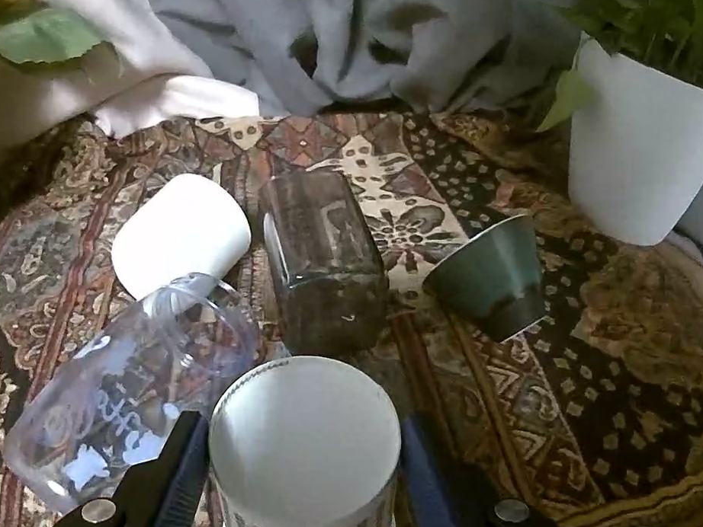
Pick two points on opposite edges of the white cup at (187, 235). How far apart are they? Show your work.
Physical size: about 8.4 cm
Edge pixels: (127, 291), (231, 196)
Size in pixels = sqrt((231 - 127)^2 + (291 - 196)^2) = 141 px
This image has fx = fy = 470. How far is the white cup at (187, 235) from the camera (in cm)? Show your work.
Depth = focal length * physical size / size in pixels = 470 * 8.4 / 141 = 28.0 cm
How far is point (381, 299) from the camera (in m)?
0.231
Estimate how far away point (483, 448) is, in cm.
21.0
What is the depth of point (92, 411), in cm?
16.1
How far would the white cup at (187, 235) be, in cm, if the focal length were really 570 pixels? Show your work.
Depth = focal length * physical size / size in pixels = 570 * 8.4 / 141 = 34.0 cm
